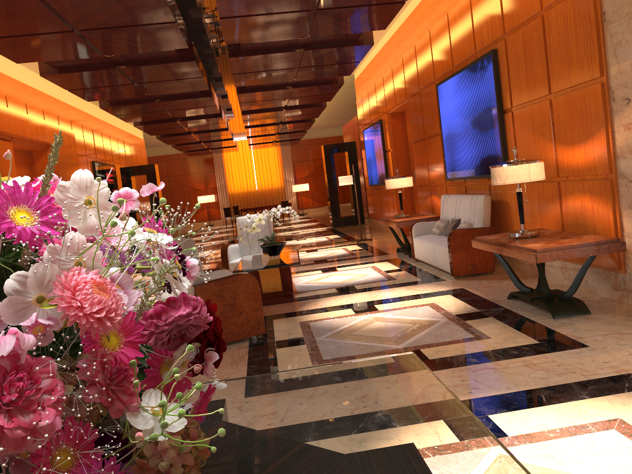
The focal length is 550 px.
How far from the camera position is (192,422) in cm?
76

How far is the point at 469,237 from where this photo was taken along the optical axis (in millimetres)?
6372

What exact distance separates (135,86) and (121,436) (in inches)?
359

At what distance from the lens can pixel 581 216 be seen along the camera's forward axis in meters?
4.98

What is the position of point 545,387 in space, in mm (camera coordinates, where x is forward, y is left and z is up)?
(3071, -1291, -967)

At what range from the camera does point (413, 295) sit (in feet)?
19.2

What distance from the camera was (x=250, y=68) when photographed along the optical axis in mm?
8739

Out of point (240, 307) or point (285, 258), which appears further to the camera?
point (285, 258)

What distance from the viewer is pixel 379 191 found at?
1326cm

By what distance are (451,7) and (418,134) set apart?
100 inches

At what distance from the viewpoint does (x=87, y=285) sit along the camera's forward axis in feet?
2.01

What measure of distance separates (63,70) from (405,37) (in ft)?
18.5

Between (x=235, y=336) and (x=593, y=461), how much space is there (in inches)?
120

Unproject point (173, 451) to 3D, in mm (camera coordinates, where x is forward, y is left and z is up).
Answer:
(703, 184, -304)

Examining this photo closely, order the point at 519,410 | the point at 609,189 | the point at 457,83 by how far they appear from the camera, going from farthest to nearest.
1. the point at 457,83
2. the point at 609,189
3. the point at 519,410

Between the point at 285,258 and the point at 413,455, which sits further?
the point at 285,258

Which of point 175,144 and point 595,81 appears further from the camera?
point 175,144

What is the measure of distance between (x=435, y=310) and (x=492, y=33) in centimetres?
333

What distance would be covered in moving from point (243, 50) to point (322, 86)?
3363mm

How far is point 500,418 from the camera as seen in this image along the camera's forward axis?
9.07ft

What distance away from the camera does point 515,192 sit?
619 cm

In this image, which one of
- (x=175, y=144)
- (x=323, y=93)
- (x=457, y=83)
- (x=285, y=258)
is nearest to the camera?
(x=285, y=258)

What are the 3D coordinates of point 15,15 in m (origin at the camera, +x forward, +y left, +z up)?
(5.35, 2.94, 1.95)
